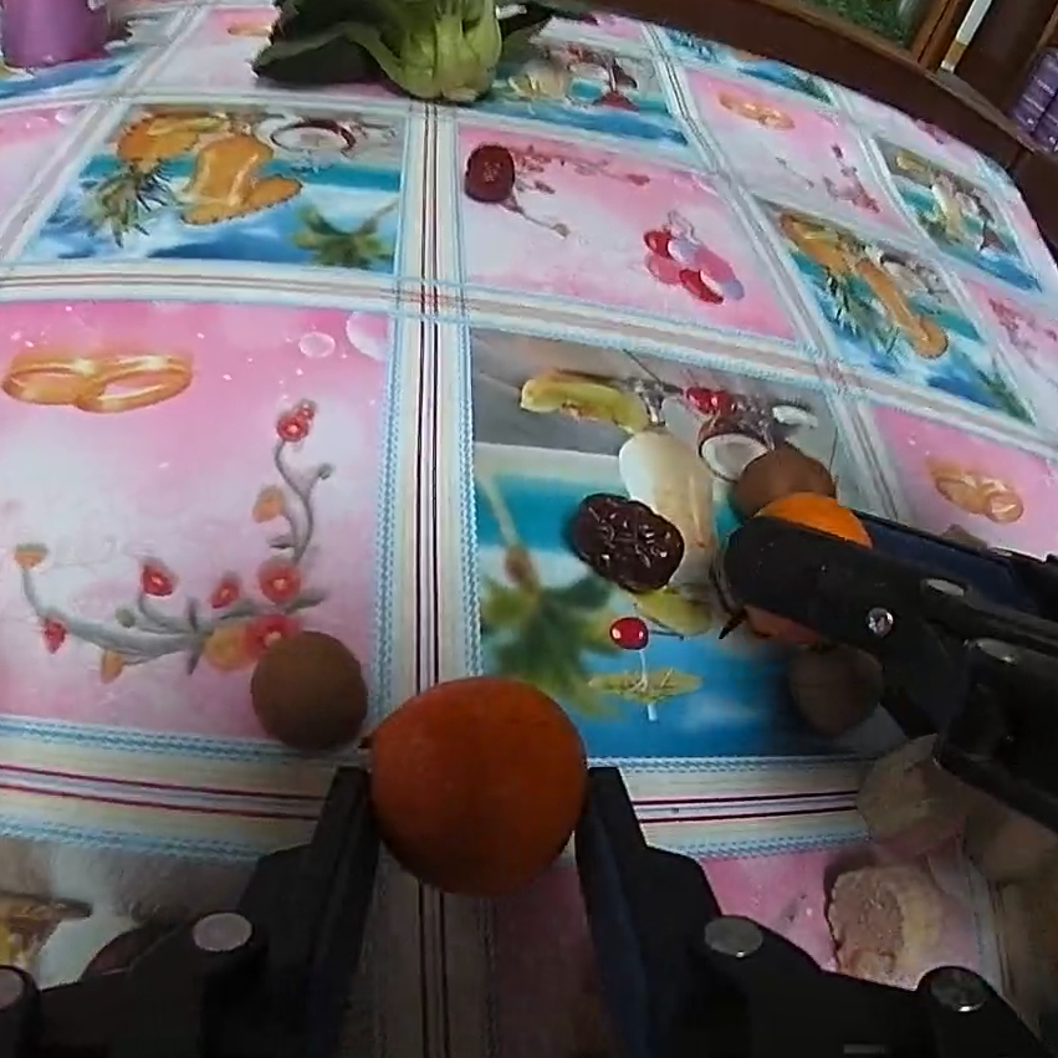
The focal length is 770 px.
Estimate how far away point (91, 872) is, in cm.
11.9
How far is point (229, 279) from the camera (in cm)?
20.4
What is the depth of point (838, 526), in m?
0.151
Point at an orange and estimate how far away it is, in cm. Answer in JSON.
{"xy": [476, 771], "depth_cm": 10.3}
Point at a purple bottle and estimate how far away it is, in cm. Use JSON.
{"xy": [1036, 110], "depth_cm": 90.2}
